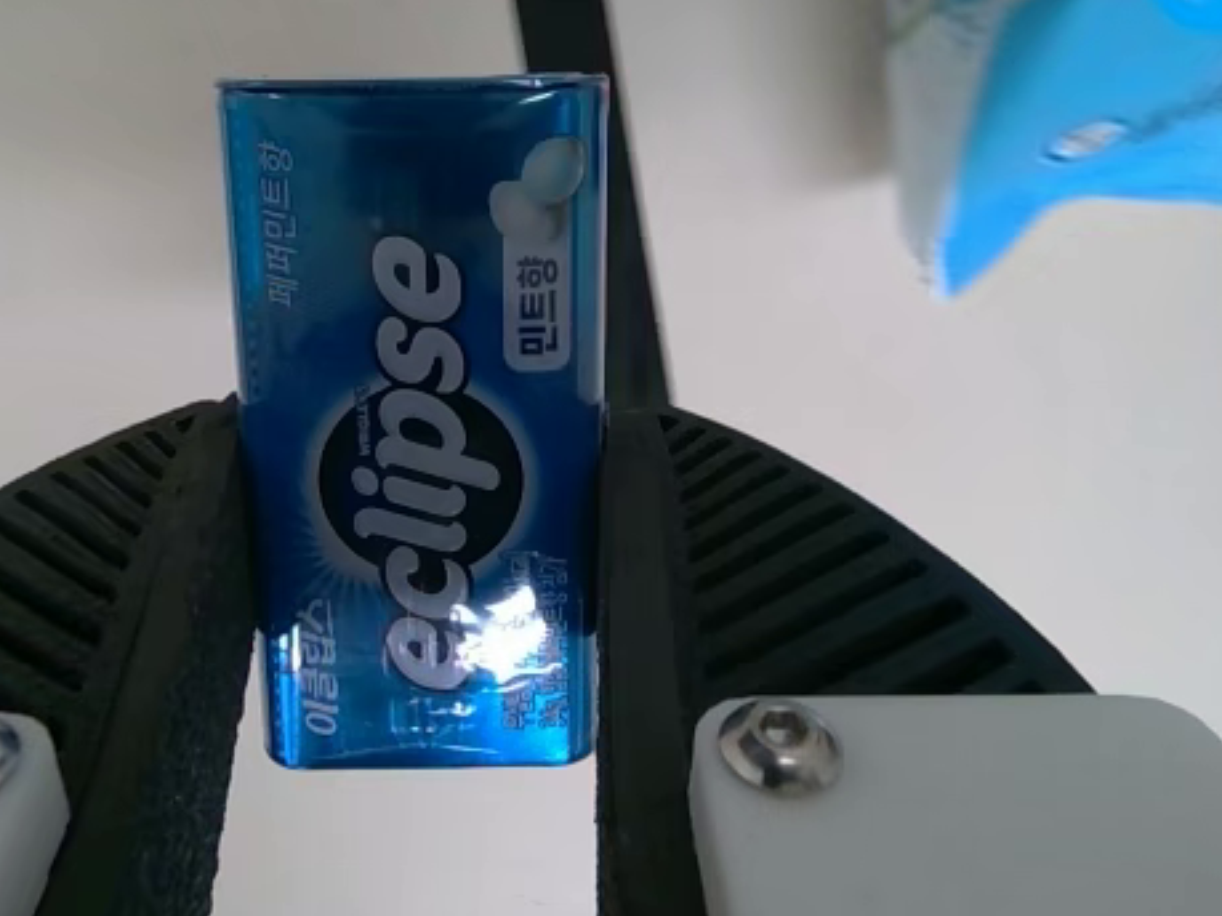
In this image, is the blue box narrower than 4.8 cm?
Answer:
Yes.
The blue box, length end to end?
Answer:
7.2 cm.
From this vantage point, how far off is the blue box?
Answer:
10.0 cm.
